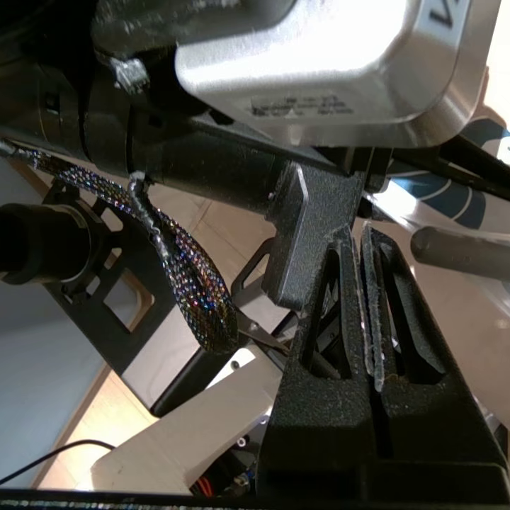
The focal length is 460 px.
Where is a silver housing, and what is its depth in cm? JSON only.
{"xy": [358, 76], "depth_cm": 5.9}
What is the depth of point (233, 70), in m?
0.070
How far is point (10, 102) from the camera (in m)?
0.128
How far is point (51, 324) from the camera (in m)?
1.035
